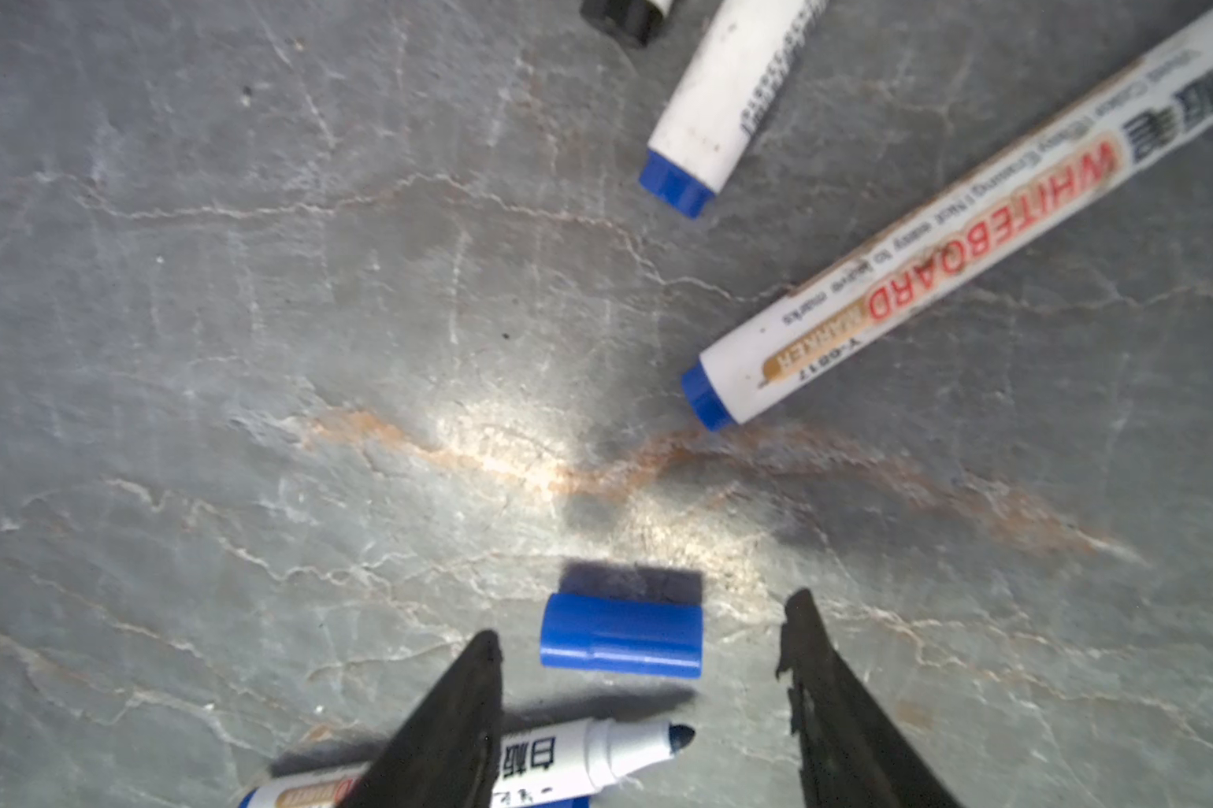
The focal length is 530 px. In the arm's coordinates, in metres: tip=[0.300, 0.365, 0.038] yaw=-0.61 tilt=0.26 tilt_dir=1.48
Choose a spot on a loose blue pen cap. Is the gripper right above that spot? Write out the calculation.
Loose blue pen cap: pixel (621, 635)
Going straight down, the gripper lands at: (656, 571)
Error right in the picture: about -0.006 m
Error up in the picture: about -0.008 m
Picture right, in the arm's axes = (cos(yaw), sin(yaw)) = (cos(-0.61), sin(-0.61)) = (0.820, -0.573)
Picture up, in the arm's axes = (-sin(yaw), cos(yaw)) = (0.573, 0.820)
Move = error right * picture right + error up * picture up = -0.006 * (0.820, -0.573) + (-0.008) * (0.573, 0.820) = (-0.010, -0.003) m
Target = tip + move = (0.300, 0.365) + (-0.010, -0.003) = (0.290, 0.362) m
Distance to move = sqrt((-0.010)^2 + (-0.003)^2) = 0.010 m
Lined up (within 0.02 m)? 0.010 < 0.02, so yes
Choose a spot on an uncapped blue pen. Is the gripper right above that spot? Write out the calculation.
Uncapped blue pen: pixel (577, 761)
Going straight down, the gripper lands at: (656, 571)
Error right in the picture: about -0.017 m
Error up in the picture: about -0.042 m
Picture right, in the arm's axes = (cos(yaw), sin(yaw)) = (cos(-0.61), sin(-0.61)) = (0.820, -0.573)
Picture up, in the arm's axes = (-sin(yaw), cos(yaw)) = (0.573, 0.820)
Move = error right * picture right + error up * picture up = -0.017 * (0.820, -0.573) + (-0.042) * (0.573, 0.820) = (-0.038, -0.025) m
Target = tip + move = (0.300, 0.365) + (-0.038, -0.025) = (0.262, 0.340) m
Distance to move = sqrt((-0.038)^2 + (-0.025)^2) = 0.045 m
Lined up (within 0.02 m)? 0.045 >= 0.02, so no
